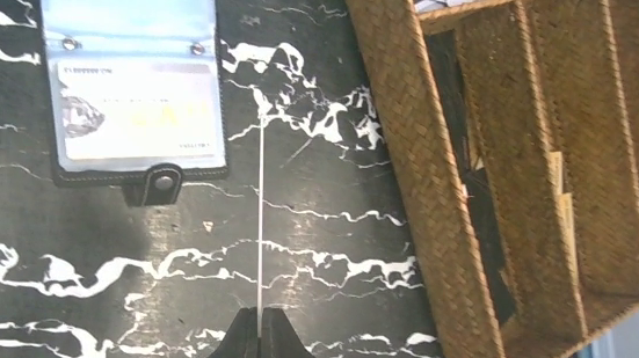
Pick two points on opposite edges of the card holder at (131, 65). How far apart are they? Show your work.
True size ≈ 9.6 cm
Edges: (49, 80), (217, 67)
Apparent size = √((217 − 49)² + (80 − 67)²) = 169 px
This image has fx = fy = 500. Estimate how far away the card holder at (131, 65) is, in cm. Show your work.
Distance from the camera = focal length × true size ÷ apparent size = 500 × 9.6 ÷ 169 = 28.4 cm
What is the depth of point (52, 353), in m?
0.29
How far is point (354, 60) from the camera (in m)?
0.35
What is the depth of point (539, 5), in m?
0.39
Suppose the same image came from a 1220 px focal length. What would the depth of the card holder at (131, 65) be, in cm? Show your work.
Distance from the camera = focal length × true size ÷ apparent size = 1220 × 9.6 ÷ 169 = 69.3 cm
